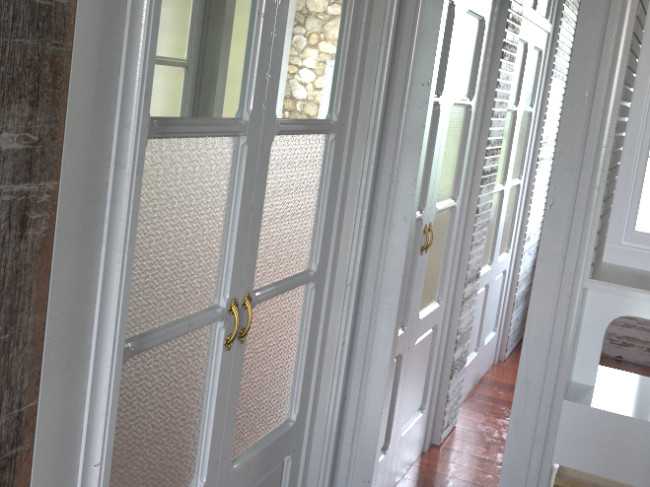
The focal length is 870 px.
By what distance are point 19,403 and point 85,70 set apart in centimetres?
49

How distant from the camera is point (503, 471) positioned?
2551 millimetres

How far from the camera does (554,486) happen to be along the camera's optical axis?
8.23 ft

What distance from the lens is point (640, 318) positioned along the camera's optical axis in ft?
19.6

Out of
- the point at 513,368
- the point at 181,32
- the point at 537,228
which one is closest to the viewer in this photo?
the point at 181,32

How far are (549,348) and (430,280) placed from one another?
127cm

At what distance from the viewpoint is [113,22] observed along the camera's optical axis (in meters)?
1.30

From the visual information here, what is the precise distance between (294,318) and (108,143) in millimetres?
1103

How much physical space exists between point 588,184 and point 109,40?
147 cm

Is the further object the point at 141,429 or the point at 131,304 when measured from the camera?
the point at 141,429

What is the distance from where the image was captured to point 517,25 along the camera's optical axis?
4.05 m

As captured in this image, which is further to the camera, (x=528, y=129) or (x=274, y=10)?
(x=528, y=129)

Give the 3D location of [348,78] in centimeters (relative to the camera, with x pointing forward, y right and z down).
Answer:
(234, 6, -45)

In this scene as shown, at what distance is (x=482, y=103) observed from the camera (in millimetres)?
3834

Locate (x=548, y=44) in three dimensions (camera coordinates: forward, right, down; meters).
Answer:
(5.19, 1.35, -1.20)

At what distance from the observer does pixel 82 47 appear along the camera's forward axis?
4.08 feet

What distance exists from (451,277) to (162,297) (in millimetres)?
2413

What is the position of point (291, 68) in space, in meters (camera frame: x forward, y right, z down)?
(2.03, -0.08, -0.41)

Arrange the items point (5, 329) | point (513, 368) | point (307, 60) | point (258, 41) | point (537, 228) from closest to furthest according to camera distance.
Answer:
point (5, 329)
point (258, 41)
point (307, 60)
point (513, 368)
point (537, 228)

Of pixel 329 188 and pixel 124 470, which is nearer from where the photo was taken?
pixel 124 470

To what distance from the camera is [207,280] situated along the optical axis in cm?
187

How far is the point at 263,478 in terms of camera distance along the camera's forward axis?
2.38 metres

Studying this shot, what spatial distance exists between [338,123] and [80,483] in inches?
47.6
